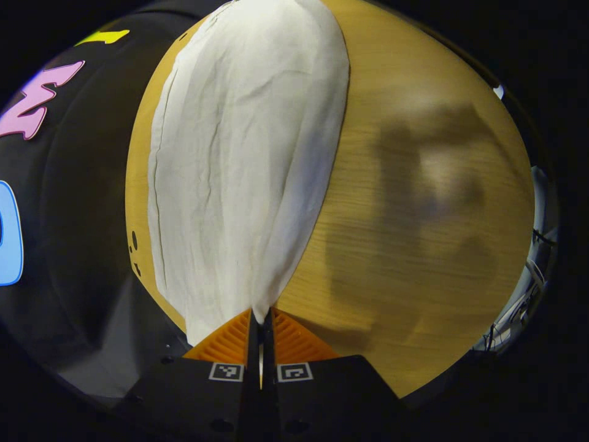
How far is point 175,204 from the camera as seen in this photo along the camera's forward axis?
215 mm

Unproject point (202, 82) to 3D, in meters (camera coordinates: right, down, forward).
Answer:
(-0.104, -0.200, 0.166)

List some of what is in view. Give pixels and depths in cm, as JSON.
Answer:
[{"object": "trousers", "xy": [245, 172], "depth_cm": 14.1}, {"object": "wooden table", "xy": [410, 202], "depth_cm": 8.8}]

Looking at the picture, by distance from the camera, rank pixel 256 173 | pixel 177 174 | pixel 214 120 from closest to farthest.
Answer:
pixel 256 173 < pixel 214 120 < pixel 177 174

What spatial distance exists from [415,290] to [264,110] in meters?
0.166

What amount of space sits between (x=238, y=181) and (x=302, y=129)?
0.067 m

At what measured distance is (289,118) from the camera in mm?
114

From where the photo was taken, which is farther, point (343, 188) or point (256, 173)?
point (256, 173)

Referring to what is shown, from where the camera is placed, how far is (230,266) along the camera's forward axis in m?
0.157

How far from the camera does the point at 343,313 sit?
109 millimetres

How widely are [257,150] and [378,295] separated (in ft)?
0.443

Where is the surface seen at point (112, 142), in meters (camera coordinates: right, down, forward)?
(-0.574, -0.304, 0.380)

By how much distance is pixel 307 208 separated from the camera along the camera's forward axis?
0.116m

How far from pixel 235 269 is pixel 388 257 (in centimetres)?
11.7

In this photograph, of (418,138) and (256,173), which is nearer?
(418,138)

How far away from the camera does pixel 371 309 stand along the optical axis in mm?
100

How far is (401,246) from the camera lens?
0.092m

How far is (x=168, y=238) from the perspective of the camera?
0.239 m
